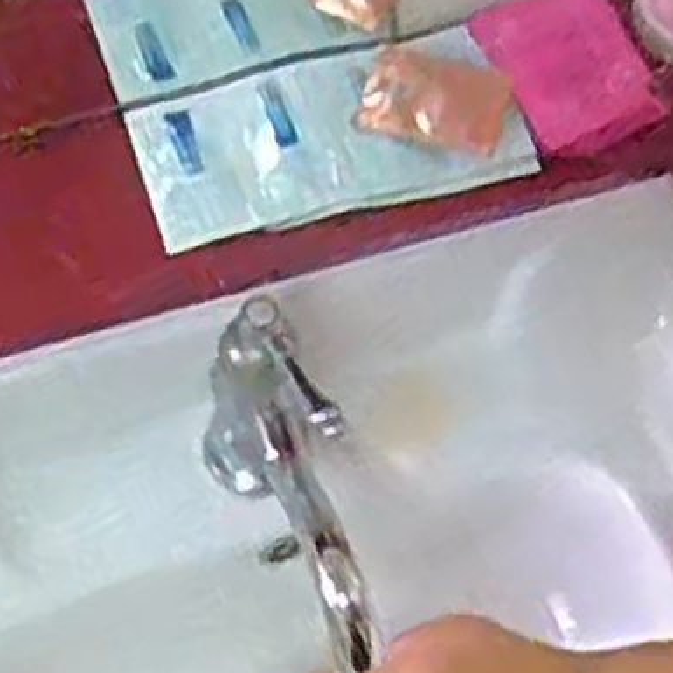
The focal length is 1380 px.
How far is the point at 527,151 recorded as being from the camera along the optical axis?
24.81 inches

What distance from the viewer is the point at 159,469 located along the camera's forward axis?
2.833 feet

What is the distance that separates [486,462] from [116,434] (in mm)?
242

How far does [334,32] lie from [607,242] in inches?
11.84

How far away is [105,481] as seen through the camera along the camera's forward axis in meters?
0.854

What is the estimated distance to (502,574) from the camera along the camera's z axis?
90.0cm

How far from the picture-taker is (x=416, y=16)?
646 millimetres

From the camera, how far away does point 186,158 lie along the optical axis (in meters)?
0.628

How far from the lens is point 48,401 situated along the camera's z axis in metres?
0.842

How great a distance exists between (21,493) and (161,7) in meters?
0.321

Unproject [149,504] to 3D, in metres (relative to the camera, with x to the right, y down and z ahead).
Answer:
(-0.115, 0.102, 0.862)

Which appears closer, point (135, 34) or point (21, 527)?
point (135, 34)

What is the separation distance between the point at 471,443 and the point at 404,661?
40.0 cm

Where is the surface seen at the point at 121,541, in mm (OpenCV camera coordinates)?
(-130, 124, 856)

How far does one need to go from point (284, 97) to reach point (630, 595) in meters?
0.413

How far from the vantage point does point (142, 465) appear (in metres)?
0.860

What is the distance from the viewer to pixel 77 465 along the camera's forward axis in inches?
33.46

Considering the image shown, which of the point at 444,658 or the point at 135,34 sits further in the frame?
the point at 135,34

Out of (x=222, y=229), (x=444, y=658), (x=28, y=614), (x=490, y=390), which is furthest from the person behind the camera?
(x=490, y=390)

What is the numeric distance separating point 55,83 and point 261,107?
3.99 inches

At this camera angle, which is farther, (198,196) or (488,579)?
(488,579)

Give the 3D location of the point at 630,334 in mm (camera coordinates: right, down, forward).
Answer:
(189, -1, 885)

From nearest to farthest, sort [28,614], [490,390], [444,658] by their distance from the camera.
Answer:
[444,658], [28,614], [490,390]
